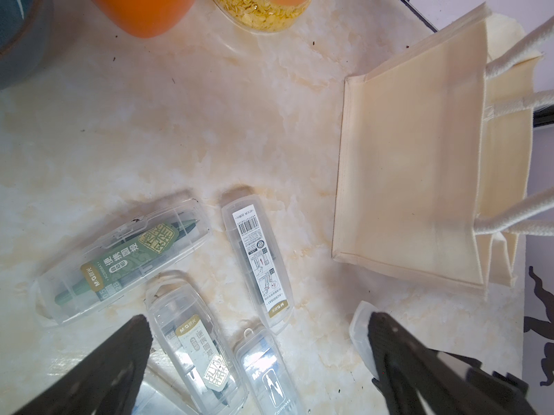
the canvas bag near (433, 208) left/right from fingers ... Right 6.7 in
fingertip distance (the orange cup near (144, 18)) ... 8.9 in
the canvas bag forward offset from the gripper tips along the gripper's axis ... 5.3 in
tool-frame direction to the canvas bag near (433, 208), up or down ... Down
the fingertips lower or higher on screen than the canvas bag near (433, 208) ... Lower
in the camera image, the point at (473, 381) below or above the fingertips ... Below
